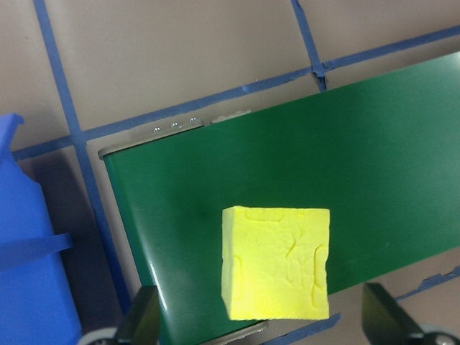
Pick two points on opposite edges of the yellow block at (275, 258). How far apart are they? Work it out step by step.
Physical size ≈ 5.6 cm
Edge pixels: (275, 318), (276, 207)
Size in the image = √((276 − 275)² + (318 − 207)²) = 111 px
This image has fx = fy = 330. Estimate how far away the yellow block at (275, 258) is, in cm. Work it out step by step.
Depth = focal length × physical size / size in the image = 330 × 5.6 / 111 = 16.6 cm
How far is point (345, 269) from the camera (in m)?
0.24
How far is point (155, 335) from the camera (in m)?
0.14
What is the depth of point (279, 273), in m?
0.17
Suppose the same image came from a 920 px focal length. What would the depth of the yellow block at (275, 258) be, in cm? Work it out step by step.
Depth = focal length × physical size / size in the image = 920 × 5.6 / 111 = 46.4 cm
